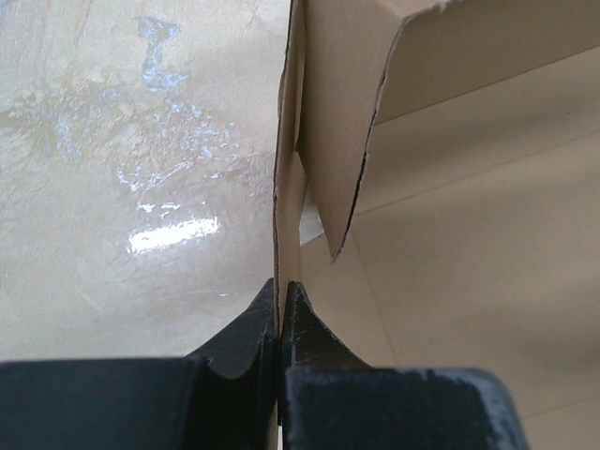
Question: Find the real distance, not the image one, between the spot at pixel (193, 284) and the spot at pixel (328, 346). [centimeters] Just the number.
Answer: 20.4

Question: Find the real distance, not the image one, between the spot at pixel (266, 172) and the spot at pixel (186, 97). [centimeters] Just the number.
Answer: 8.1

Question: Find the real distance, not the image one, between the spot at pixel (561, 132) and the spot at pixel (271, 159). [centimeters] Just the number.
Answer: 21.6

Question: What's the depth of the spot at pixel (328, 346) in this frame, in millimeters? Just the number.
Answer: 82

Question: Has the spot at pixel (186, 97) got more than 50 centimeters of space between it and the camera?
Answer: Nope.

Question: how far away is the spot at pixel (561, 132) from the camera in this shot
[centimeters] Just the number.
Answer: 26.8

